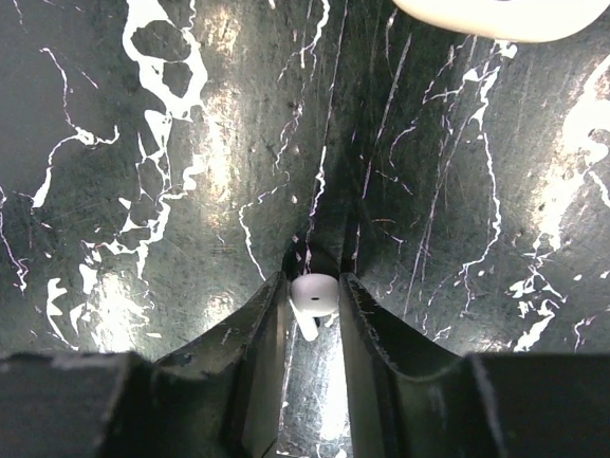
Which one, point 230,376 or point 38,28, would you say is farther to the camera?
point 38,28

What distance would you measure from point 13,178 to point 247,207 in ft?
0.288

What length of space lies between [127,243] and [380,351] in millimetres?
116

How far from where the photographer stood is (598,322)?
14.4cm

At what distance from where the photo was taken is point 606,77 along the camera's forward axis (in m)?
0.109

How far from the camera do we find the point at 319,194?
137mm

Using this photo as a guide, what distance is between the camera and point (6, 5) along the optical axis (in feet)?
0.405

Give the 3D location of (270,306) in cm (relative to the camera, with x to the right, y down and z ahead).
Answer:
(-0.9, 2.0, 10.9)

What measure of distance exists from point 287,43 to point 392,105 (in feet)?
0.115

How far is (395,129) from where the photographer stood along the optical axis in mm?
123

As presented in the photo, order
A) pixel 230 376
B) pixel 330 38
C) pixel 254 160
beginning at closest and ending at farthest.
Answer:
pixel 230 376, pixel 330 38, pixel 254 160

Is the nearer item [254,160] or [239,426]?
[239,426]

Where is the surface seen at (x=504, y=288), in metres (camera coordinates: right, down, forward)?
(0.070, 0.021, 0.143)

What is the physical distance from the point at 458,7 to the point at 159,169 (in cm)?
10.2

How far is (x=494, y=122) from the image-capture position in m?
0.118

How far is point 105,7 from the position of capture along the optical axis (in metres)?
0.120

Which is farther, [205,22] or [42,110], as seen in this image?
[42,110]

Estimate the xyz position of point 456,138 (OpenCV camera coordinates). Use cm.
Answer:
(4.5, -2.7, 12.2)

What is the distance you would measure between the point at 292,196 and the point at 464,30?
7.0 cm

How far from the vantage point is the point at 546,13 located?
3.40 inches

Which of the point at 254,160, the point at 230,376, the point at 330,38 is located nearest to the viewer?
the point at 230,376

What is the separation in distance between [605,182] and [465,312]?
6.2 centimetres

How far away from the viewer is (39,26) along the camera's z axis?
12.5 centimetres
